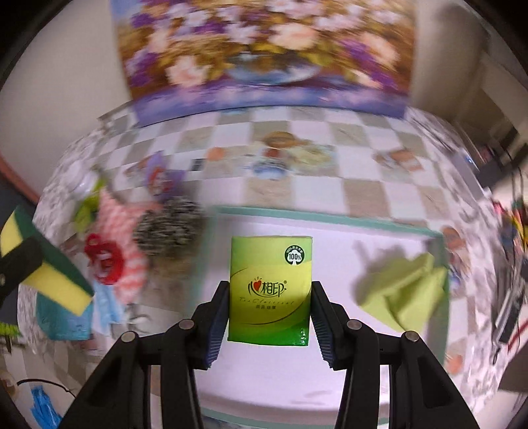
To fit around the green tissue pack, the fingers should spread 1.7 inches.
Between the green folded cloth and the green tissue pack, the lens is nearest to the green tissue pack.
